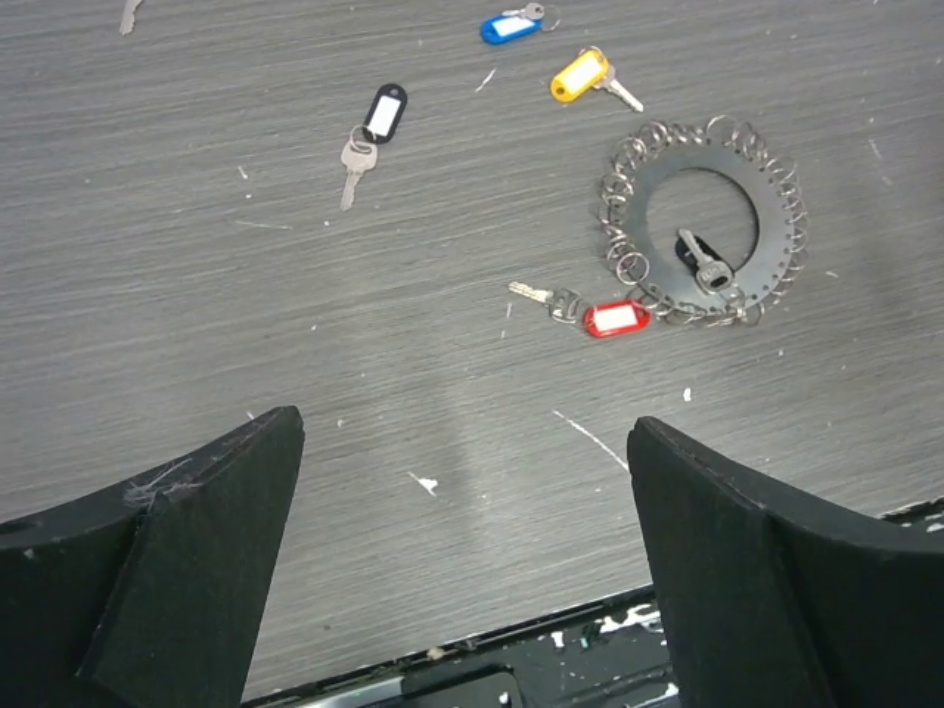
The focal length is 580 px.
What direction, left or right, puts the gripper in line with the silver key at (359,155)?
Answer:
left
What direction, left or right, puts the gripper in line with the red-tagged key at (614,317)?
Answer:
right
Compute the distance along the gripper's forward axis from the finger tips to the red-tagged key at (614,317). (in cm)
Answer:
19.4 cm
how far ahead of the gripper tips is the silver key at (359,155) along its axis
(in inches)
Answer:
11.1 in
